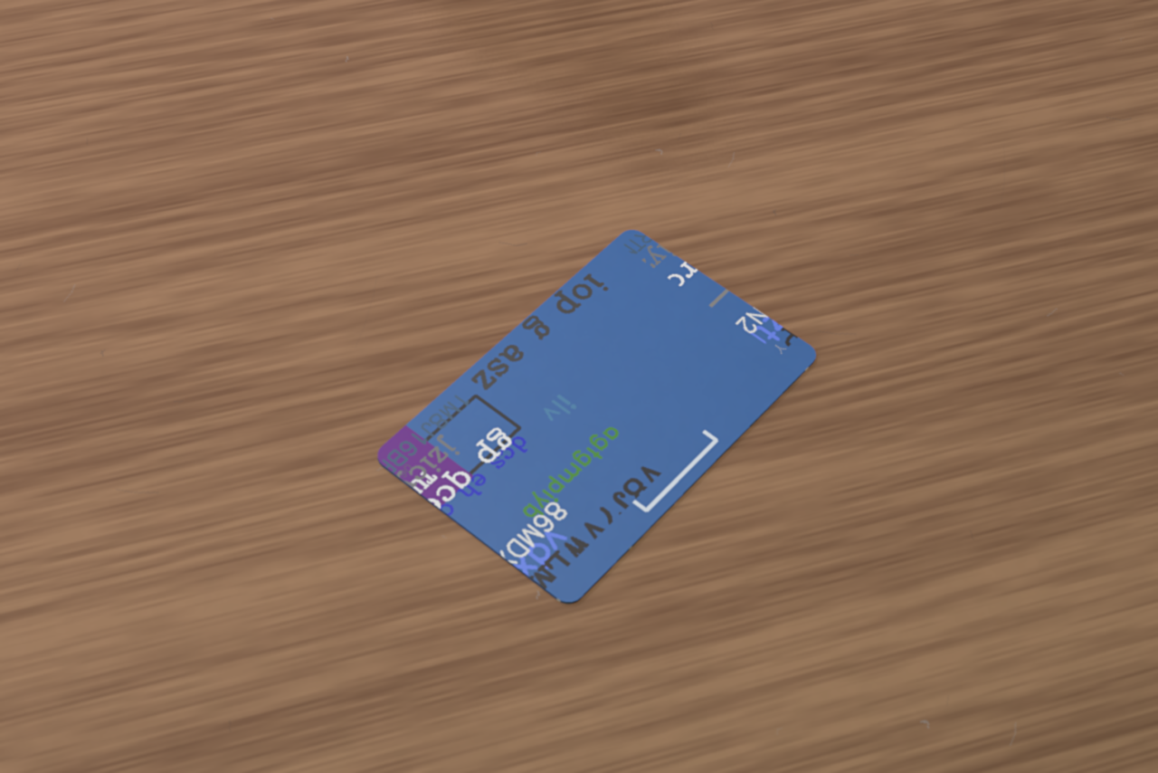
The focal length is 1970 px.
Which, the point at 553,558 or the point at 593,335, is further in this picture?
the point at 593,335

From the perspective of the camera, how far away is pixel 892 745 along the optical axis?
378 millimetres

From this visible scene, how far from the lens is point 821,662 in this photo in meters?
0.388

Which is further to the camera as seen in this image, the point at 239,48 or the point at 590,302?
the point at 239,48

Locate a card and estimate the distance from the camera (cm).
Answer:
(596, 414), 41.9 cm

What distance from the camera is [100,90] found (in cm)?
46.6

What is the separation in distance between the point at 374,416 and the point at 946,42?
0.182m

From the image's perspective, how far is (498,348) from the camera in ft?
1.401

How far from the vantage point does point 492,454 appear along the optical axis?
411 mm

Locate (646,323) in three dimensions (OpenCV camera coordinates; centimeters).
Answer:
(1.5, -1.4, 43.4)

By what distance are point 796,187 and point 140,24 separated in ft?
0.538

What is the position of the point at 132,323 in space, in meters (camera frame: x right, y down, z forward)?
(-0.096, -0.014, 0.426)

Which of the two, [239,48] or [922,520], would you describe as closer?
[922,520]

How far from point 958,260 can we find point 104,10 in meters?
0.215

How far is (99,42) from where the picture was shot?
475 mm

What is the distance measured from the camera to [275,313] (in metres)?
0.430

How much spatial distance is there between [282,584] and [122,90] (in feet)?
0.465

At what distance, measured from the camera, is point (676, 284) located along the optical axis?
17.36 inches
